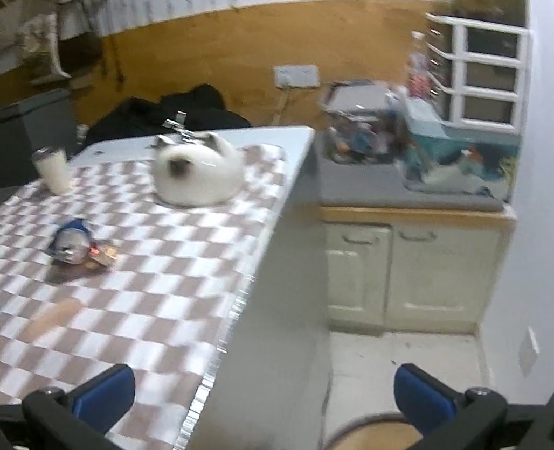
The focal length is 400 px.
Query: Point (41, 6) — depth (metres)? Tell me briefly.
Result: The camera sees point (41, 6) at a depth of 1.49 metres.
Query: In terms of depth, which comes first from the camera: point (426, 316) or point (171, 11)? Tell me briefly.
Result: Of point (426, 316) and point (171, 11), the one in front from the camera's view is point (426, 316).
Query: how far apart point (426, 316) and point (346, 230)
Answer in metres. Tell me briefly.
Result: distance from point (426, 316) to point (346, 230) is roughly 0.45 metres
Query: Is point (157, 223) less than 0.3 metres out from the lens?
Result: no
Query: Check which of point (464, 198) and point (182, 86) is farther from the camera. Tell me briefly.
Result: Ranking point (464, 198) and point (182, 86) by depth, the farther comes out as point (182, 86).
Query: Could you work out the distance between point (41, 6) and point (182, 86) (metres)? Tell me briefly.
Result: The distance from point (41, 6) to point (182, 86) is 0.89 metres.
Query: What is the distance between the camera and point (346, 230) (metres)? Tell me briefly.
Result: The estimated depth of point (346, 230) from the camera is 1.15 metres.
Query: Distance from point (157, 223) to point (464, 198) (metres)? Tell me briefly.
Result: The vector from point (464, 198) to point (157, 223) has a length of 0.84 metres.
